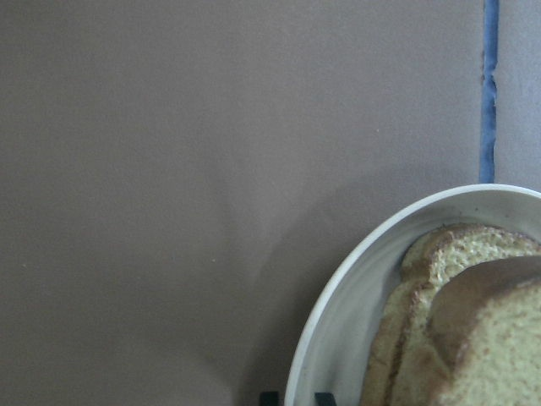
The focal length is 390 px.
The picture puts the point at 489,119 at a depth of 20.7 cm.
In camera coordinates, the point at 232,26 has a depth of 17.1 cm.
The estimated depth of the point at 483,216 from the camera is 18.1 cm.
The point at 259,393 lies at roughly 16.9 cm from the camera.
